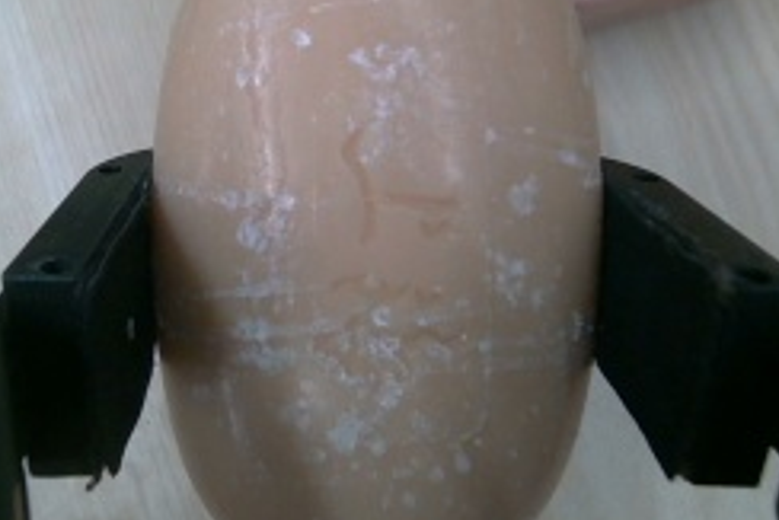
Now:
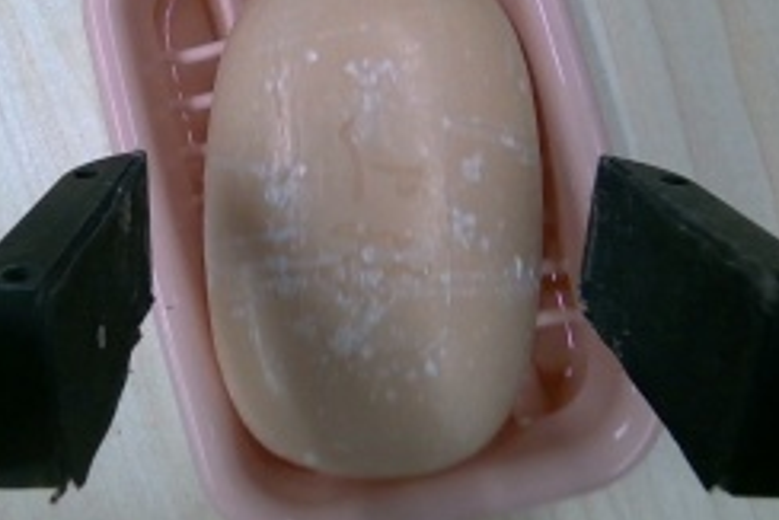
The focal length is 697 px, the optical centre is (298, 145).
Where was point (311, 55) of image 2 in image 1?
moved
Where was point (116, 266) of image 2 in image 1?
on the gripper
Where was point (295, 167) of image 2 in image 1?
moved
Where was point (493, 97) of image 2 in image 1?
moved
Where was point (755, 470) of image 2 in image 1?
on the gripper
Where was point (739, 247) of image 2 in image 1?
on the gripper
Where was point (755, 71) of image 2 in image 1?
out of view
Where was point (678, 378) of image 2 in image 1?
on the gripper
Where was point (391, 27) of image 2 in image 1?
moved
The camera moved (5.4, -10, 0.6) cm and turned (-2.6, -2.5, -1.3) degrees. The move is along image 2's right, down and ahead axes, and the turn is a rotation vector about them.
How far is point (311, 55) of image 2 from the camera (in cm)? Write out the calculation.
In image 1: it moved, so can't triangulate
Depth by eye: about 11.6 cm
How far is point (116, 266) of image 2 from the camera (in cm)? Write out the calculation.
In image 1: it moves with the camera, so can't triangulate
Depth by eye: about 8.0 cm
